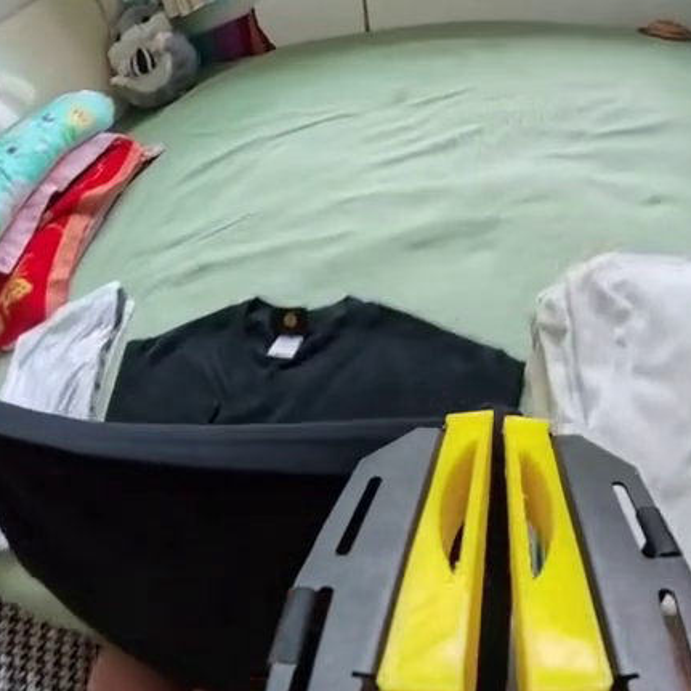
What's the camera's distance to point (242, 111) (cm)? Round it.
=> 106cm
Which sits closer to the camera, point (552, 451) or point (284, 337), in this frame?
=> point (552, 451)
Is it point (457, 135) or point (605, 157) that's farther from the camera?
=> point (457, 135)
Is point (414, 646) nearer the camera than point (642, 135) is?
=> yes
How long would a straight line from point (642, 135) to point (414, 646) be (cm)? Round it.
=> 83cm
